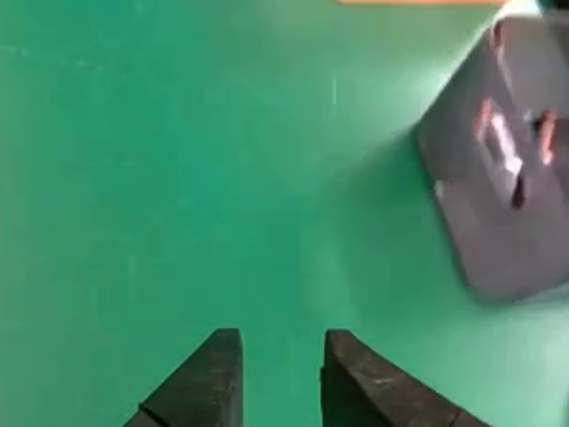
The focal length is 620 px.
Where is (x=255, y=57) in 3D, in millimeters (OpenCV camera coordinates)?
(-18, -89, 360)

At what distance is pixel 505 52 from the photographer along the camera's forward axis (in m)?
0.352

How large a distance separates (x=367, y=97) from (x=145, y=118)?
5.47 inches

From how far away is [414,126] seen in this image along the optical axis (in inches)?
15.16

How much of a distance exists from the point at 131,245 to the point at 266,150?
0.094 meters

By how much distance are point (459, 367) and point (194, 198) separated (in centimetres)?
16.1

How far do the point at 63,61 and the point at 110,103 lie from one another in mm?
32

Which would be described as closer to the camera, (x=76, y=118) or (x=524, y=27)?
(x=76, y=118)

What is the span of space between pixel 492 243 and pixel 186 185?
15.8 centimetres

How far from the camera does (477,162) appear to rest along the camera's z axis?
327 millimetres

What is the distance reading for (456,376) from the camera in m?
0.317

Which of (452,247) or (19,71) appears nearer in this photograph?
(19,71)

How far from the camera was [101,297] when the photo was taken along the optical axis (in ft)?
0.863

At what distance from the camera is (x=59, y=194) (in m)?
0.277

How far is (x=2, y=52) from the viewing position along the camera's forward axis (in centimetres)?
29.9

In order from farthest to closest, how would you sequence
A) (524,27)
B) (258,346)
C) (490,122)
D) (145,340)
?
(524,27)
(490,122)
(258,346)
(145,340)

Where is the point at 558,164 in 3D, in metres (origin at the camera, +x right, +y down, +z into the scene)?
(0.177, -0.031, 0.418)

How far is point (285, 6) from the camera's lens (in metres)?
0.389

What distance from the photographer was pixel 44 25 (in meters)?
0.315

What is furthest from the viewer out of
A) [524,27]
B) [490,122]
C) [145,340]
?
[524,27]

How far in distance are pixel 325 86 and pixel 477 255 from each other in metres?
0.130

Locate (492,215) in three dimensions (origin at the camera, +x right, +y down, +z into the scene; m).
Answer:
(0.104, 0.001, 0.320)

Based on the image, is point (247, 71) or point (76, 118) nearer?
point (76, 118)
